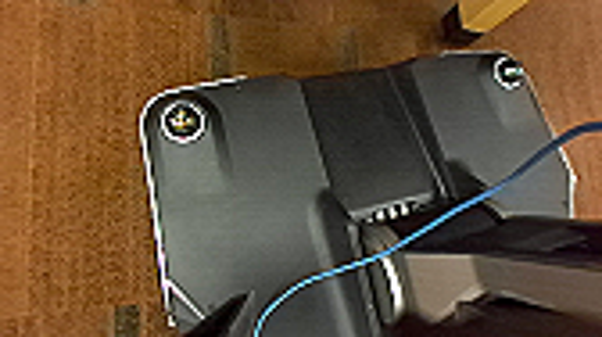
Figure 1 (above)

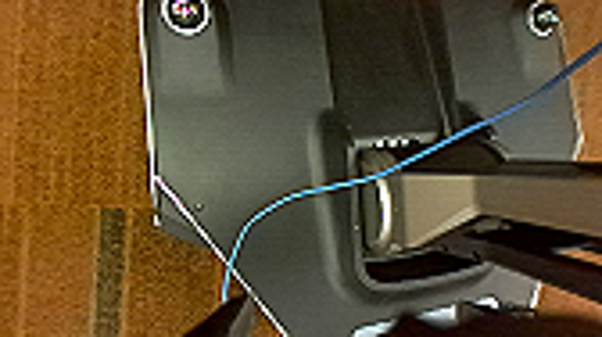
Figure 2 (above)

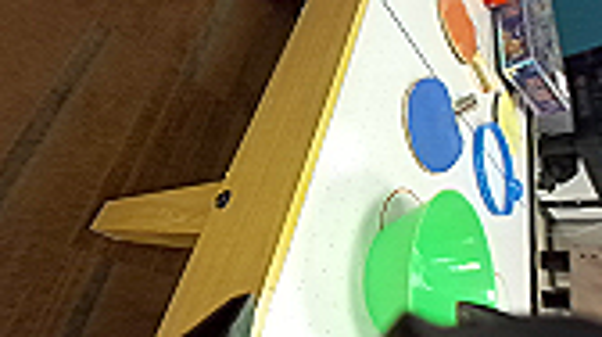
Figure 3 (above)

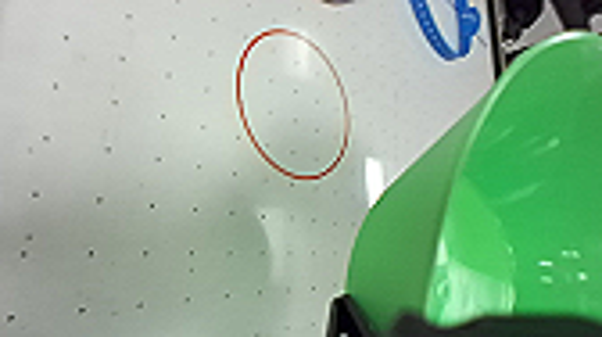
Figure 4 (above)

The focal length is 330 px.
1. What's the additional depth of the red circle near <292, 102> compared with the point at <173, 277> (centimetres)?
~7.6 cm
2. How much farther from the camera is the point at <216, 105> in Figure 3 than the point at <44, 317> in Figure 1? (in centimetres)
53.7 cm
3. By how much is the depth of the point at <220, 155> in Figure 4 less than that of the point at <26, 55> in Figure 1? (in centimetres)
44.6 cm
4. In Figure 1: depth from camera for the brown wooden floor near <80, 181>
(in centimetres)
~64.4 cm
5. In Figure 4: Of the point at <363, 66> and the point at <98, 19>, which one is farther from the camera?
the point at <363, 66>
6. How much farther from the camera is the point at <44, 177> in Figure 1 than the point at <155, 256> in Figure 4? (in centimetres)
46.1 cm
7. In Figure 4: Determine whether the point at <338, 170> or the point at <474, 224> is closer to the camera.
the point at <474, 224>
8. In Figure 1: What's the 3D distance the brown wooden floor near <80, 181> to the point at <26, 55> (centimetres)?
~27.5 cm
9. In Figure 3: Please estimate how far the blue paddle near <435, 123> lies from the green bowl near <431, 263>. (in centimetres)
~22.6 cm
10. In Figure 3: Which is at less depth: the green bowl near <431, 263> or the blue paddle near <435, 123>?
the green bowl
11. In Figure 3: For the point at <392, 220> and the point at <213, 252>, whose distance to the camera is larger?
the point at <392, 220>
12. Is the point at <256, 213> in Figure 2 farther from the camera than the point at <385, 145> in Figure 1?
no
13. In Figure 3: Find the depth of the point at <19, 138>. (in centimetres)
~77.4 cm
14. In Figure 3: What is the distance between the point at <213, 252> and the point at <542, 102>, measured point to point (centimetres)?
~93.3 cm
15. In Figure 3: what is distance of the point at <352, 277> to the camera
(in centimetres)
~33.6 cm
